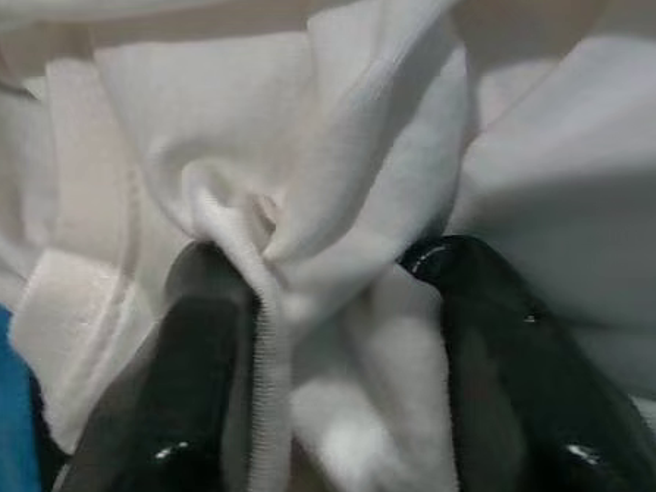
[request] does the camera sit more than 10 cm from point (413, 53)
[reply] No.
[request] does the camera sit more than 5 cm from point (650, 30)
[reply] Yes.
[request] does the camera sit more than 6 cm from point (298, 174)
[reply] Yes.
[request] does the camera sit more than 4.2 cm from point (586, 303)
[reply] Yes.
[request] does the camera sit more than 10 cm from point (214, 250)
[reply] No.
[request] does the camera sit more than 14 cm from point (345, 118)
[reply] No.
